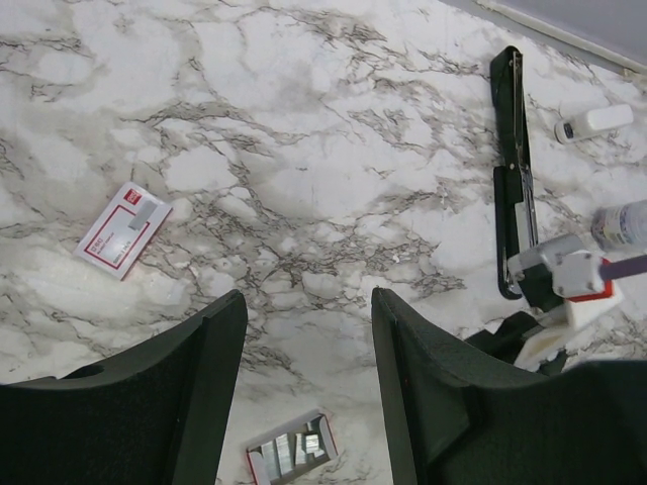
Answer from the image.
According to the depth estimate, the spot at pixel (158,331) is 31.1 cm from the camera.
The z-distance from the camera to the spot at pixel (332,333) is 36.5 cm.
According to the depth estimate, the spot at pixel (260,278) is 34.5 cm from the camera.
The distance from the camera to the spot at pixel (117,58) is 31.9 cm.
